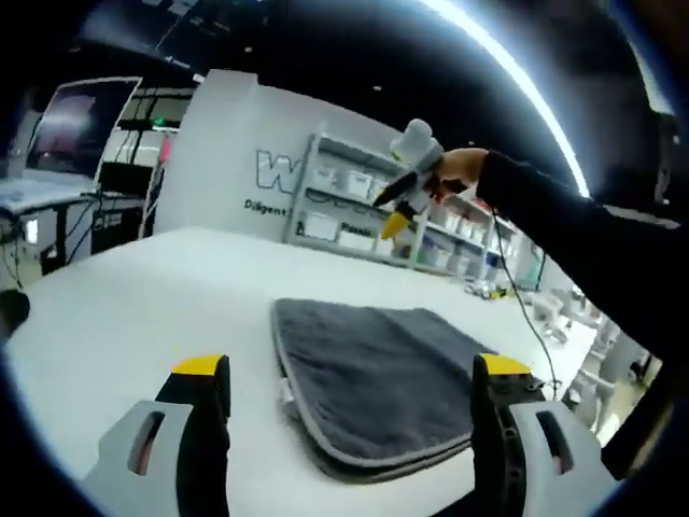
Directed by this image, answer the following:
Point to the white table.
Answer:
(129, 312)

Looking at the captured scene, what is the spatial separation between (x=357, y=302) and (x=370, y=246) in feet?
7.700

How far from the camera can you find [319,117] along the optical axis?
8.523 ft

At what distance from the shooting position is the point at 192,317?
236mm

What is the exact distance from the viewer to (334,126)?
2.694 metres

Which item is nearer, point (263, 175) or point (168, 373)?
point (168, 373)

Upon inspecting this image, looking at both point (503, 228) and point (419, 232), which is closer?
point (419, 232)

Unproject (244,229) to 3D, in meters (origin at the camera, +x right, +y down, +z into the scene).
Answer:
(-1.256, -0.339, 2.560)

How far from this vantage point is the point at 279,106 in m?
2.369

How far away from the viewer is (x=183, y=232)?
0.732 m

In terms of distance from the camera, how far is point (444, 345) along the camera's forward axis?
33.2cm

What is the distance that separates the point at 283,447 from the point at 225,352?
0.411ft

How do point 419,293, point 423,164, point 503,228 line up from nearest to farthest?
point 423,164 < point 419,293 < point 503,228

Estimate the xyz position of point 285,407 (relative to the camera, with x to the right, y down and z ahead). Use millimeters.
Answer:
(-47, 112, 140)

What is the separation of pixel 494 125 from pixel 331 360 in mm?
3369

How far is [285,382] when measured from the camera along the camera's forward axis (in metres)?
0.163

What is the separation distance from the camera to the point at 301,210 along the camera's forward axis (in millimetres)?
2756

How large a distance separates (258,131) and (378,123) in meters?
1.682
